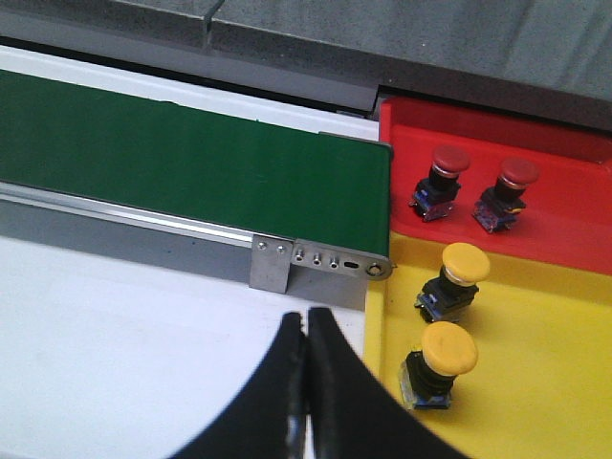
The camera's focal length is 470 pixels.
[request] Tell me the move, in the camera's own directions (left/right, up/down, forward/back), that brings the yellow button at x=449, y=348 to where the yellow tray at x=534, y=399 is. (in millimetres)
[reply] 85mm to the right, then 57mm down, then 63mm forward
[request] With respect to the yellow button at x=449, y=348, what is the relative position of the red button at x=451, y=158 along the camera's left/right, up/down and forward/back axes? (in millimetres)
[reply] 48mm to the right, then 144mm up, then 148mm forward
